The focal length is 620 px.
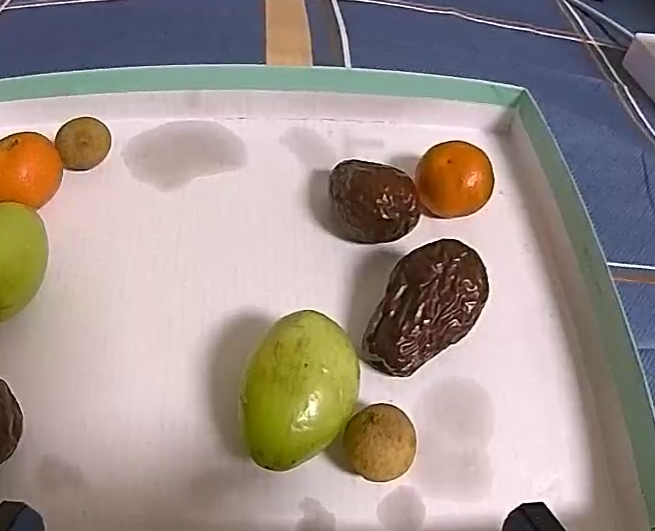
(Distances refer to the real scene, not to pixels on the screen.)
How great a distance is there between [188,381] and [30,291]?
72 mm

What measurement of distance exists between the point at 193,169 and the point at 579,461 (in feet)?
0.70

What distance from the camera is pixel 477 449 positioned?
21.4cm

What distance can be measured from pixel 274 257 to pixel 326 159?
67mm

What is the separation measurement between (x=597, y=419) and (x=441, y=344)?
0.07 metres

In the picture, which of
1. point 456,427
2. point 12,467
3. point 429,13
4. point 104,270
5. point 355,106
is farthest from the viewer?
point 429,13

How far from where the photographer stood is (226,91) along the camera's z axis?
30.3cm

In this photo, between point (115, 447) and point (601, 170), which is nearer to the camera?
point (115, 447)

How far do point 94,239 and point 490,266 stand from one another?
174 mm

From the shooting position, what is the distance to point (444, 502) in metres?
0.20

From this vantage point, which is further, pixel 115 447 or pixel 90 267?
pixel 90 267

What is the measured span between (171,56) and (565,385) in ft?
0.89

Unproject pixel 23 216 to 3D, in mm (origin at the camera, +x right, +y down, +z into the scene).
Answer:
(-118, -22, 220)

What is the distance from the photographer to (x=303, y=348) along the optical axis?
190 millimetres

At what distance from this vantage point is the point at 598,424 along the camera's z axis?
0.22 metres

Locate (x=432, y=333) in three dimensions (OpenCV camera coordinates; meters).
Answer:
(0.038, 0.024, 0.218)

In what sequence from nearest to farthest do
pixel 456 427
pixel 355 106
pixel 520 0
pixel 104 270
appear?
pixel 456 427 < pixel 104 270 < pixel 355 106 < pixel 520 0

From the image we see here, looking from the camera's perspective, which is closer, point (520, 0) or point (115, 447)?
point (115, 447)

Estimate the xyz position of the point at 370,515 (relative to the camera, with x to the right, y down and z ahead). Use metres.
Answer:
(0.015, 0.084, 0.195)

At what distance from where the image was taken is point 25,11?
1.232ft

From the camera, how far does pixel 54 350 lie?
220mm

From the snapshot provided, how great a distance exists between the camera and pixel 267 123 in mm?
311

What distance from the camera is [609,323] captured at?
0.757 feet
